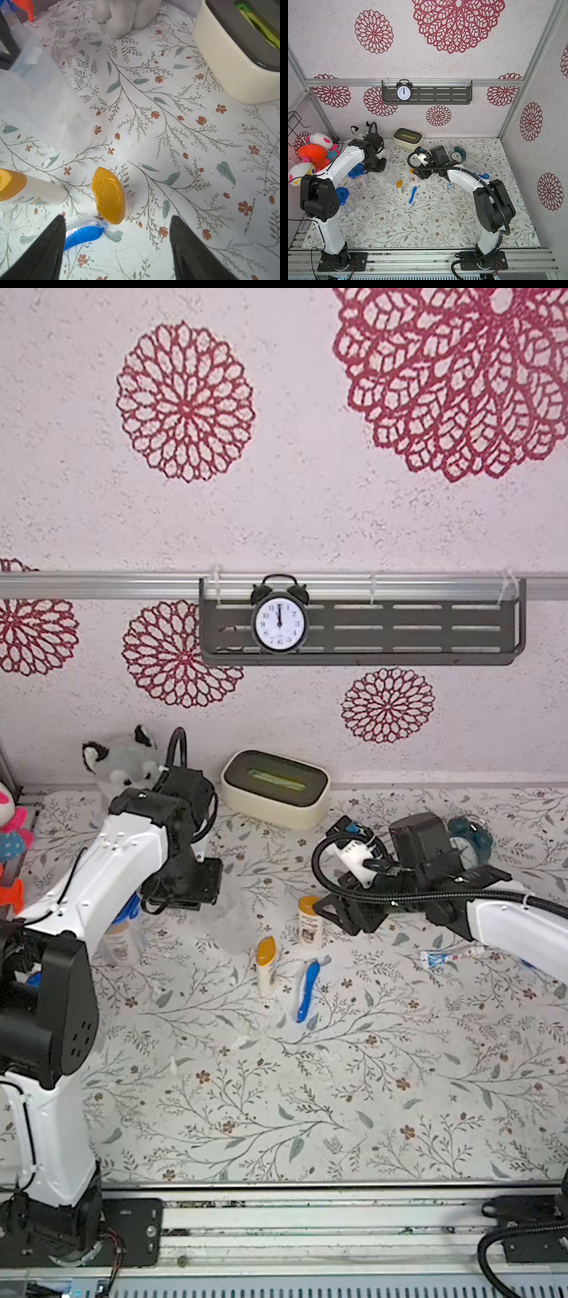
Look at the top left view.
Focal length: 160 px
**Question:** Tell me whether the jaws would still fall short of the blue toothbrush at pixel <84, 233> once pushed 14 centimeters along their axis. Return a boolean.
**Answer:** False

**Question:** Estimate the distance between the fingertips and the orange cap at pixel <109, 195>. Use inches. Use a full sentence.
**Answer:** From the fingertips, the distance to the orange cap at pixel <109, 195> comes to 1.0 inches.

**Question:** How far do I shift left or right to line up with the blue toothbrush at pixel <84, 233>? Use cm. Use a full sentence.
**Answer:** The horizontal offset in the image from the tool tip to the blue toothbrush at pixel <84, 233> is 4.5 centimeters left.

